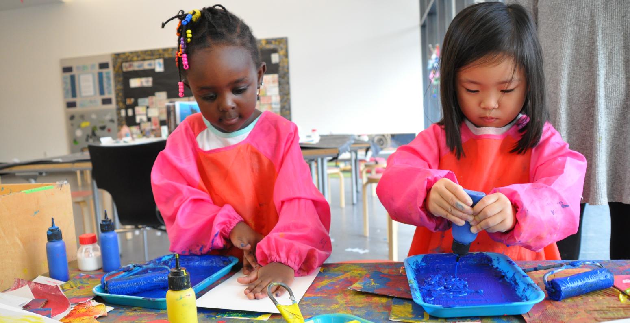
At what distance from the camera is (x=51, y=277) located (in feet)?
3.36

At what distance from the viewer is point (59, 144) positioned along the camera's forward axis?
24.0 ft

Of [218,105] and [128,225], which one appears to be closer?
[218,105]

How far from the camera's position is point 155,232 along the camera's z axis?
4.27 meters

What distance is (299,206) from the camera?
3.57 feet

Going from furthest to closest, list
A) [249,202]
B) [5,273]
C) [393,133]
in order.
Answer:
[393,133] > [249,202] > [5,273]

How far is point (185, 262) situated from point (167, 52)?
6.57 m

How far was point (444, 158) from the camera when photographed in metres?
1.12

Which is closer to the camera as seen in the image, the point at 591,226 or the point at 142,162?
the point at 142,162

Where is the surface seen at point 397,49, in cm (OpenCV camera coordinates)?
(126, -171, 652)

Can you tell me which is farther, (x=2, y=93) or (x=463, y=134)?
(x=2, y=93)

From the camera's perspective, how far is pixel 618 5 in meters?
1.26

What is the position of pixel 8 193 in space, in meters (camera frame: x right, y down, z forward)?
(-0.86, 0.09, 1.19)

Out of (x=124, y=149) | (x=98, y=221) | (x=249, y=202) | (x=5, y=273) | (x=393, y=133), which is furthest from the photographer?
(x=393, y=133)

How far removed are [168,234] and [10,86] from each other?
809cm

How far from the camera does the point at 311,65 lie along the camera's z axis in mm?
6680

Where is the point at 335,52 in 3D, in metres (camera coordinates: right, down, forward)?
(0.32, -1.70, 6.62)

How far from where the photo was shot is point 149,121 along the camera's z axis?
705 cm

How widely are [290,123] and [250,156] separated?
15 centimetres

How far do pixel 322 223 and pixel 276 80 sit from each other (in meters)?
5.81

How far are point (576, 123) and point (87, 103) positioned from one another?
24.6 feet

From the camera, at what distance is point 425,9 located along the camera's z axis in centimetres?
619

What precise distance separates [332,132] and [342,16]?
5.87ft
